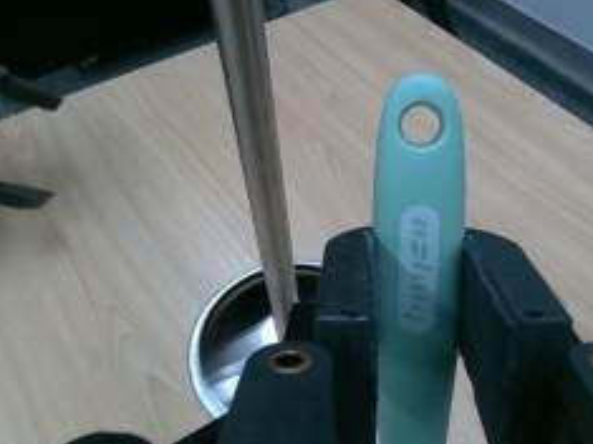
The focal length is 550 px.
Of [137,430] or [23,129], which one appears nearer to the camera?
[137,430]

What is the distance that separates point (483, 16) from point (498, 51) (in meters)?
0.15

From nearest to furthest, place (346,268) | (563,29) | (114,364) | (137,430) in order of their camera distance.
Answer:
(346,268), (137,430), (114,364), (563,29)

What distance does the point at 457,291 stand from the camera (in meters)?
0.10

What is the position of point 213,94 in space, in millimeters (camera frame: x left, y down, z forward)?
(85, -134, 600)

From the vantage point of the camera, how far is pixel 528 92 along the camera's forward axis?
56.3 centimetres

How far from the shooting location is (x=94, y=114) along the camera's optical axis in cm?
59.3

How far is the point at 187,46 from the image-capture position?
1745 millimetres

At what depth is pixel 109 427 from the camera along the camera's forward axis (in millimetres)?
374

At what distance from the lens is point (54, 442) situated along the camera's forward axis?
372mm

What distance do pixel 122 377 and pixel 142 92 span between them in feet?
1.08

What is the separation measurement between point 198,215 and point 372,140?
181mm

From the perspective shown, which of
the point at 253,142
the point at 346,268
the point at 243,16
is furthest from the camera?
the point at 253,142

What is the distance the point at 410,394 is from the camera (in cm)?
11.4

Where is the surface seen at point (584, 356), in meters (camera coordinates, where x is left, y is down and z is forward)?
(-0.037, 0.017, 0.066)

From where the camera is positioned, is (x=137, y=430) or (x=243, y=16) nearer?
(x=243, y=16)

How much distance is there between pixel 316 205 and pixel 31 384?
0.25 metres

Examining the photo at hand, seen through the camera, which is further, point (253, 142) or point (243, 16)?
point (253, 142)

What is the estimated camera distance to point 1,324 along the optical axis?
0.44 metres

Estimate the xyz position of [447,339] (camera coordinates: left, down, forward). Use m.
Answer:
(-0.031, 0.024, 0.107)

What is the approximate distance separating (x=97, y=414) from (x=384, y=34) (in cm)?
50.6

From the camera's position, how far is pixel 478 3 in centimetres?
176.0

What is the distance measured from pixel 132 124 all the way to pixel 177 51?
1235 mm
